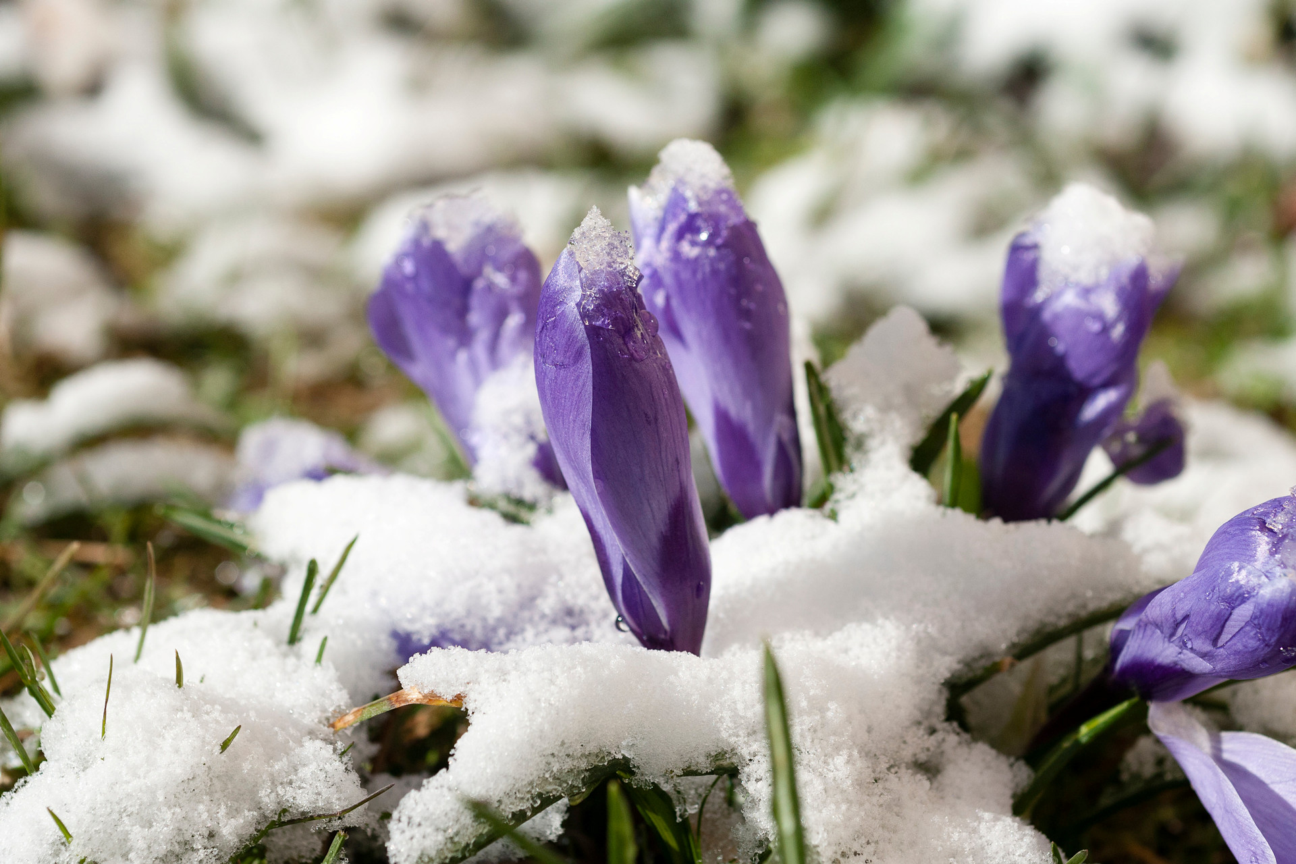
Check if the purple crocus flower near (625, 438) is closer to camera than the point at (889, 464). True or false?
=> True
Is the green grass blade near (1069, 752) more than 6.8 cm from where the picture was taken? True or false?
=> True
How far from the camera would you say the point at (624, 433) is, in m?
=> 0.114 m
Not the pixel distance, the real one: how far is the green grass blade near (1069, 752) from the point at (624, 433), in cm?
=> 5.7 cm
